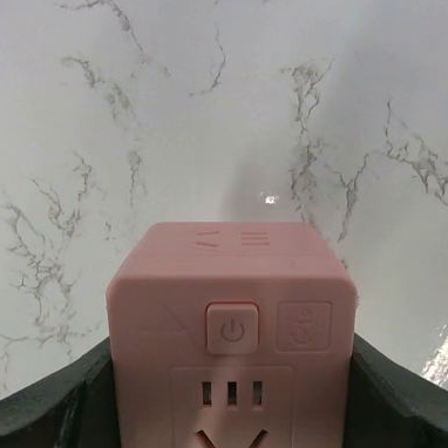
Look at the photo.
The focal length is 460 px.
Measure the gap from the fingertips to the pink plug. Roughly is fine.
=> 2 in.
